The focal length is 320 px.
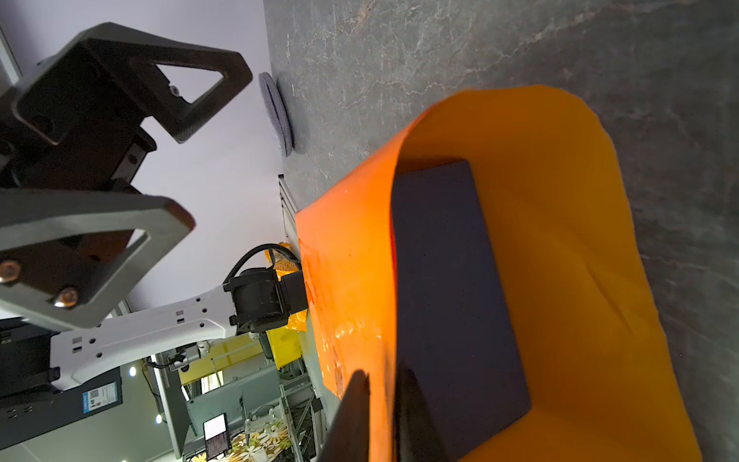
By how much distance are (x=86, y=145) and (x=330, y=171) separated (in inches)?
10.11

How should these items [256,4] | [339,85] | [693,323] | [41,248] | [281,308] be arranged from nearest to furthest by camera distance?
1. [693,323]
2. [41,248]
3. [339,85]
4. [281,308]
5. [256,4]

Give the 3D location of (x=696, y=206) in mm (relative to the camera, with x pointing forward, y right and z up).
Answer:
(91, 96, 7)

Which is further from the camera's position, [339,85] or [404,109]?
[339,85]

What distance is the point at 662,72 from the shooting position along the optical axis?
3.51 inches

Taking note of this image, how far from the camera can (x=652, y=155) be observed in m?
0.097

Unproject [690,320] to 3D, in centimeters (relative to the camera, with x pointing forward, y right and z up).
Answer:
(10.0, 10.1, -2.6)

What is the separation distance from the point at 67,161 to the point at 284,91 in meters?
0.423

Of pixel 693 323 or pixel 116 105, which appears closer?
pixel 693 323

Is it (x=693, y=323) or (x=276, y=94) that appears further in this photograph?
(x=276, y=94)

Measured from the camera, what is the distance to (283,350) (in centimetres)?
106.2

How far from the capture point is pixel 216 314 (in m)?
0.470

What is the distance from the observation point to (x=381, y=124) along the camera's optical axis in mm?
253

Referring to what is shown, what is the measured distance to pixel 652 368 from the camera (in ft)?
0.365

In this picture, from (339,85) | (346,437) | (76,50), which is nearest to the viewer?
(346,437)

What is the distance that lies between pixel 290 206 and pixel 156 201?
24.32 inches

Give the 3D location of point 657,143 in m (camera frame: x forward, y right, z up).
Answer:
(0.095, 0.089, 0.025)

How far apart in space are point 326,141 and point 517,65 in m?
0.287

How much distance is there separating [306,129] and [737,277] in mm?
445

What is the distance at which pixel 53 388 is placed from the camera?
39.0cm

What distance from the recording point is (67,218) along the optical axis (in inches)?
4.32

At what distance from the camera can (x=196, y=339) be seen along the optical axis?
0.464 m

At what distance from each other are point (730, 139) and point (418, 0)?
0.158 m
